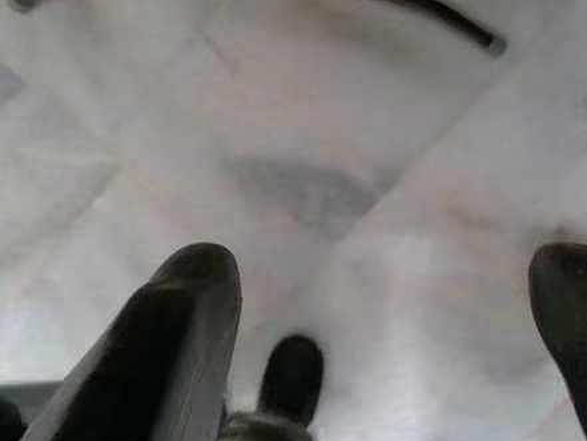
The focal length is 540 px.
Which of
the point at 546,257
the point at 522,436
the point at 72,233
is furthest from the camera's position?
the point at 72,233

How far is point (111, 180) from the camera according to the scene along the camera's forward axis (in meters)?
0.698

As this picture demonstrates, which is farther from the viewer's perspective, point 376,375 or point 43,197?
point 43,197

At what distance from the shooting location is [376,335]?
0.637 metres

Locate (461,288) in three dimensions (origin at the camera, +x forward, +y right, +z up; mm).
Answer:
(629, 199, -81)

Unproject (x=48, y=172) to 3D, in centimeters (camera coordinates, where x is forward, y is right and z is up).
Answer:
(71.3, -31.7, 6.1)

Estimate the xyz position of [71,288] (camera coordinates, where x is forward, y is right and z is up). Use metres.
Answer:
(0.695, -0.282, -0.087)

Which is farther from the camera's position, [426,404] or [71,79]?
[71,79]

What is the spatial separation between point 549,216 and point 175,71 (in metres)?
0.497

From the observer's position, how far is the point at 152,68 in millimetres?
705

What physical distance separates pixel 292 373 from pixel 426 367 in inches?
6.25

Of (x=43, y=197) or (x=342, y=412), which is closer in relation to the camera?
(x=342, y=412)

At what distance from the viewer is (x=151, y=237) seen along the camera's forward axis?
68.4 cm

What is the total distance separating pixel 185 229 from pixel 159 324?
0.622 metres

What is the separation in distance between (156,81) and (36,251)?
26.6 centimetres

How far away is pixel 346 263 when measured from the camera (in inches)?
25.55

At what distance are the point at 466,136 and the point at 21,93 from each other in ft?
1.898

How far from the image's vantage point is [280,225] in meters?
0.664

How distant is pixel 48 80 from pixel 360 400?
0.573 meters

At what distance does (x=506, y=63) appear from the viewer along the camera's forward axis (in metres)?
0.648

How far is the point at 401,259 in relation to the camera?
2.101 ft

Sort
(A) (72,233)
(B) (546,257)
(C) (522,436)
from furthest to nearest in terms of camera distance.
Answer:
1. (A) (72,233)
2. (C) (522,436)
3. (B) (546,257)

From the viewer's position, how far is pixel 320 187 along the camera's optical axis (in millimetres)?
661
